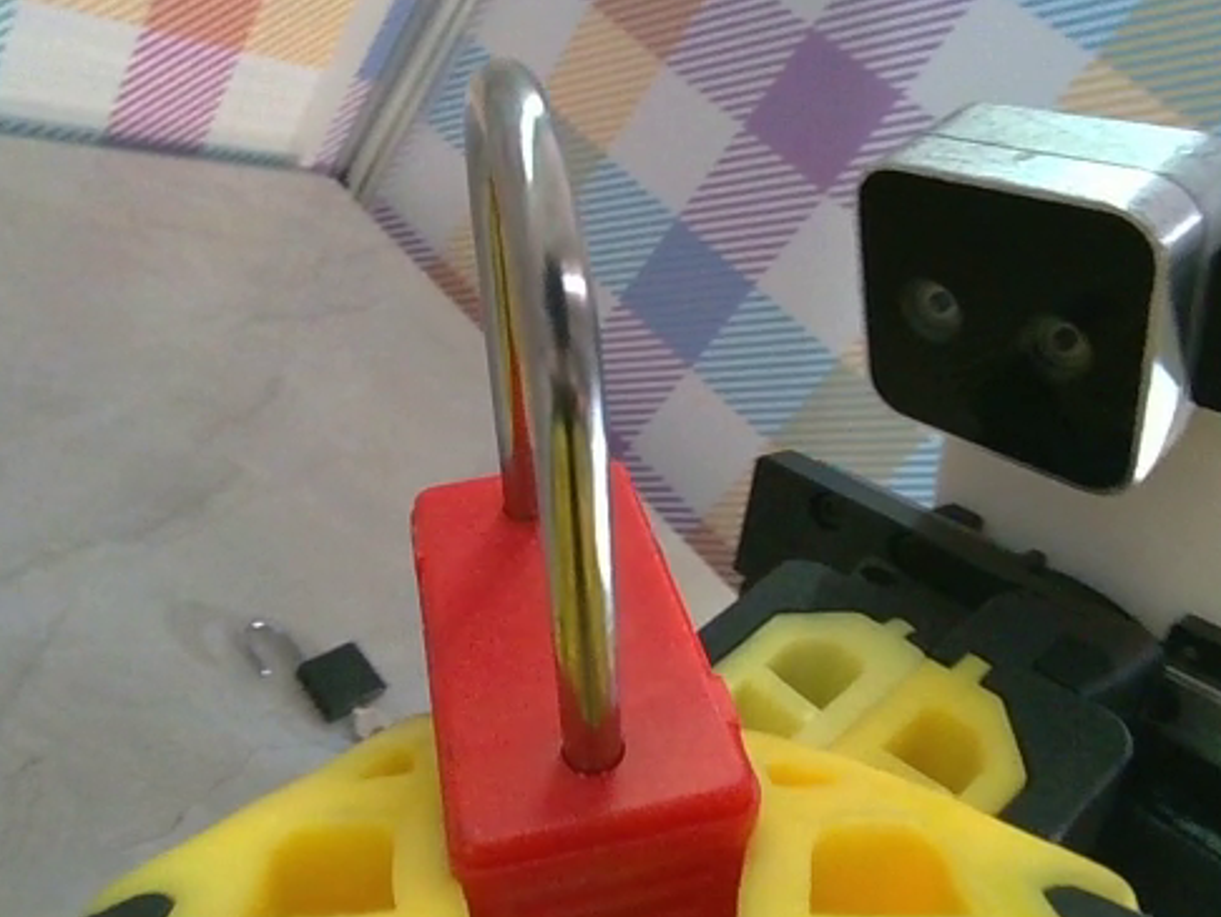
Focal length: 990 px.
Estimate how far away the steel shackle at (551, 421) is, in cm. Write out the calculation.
Physical size ~ 4.5 cm
Edge pixels: (510, 62), (592, 770)
Size in pixels = sqrt((592 - 510)**2 + (770 - 62)**2) = 713 px
Distance from the camera = focal length * physical size / size in pixels = 990 * 4.5 / 713 = 6.2 cm
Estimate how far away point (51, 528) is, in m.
0.425
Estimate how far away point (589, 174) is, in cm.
84.4
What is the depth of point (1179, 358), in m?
0.116
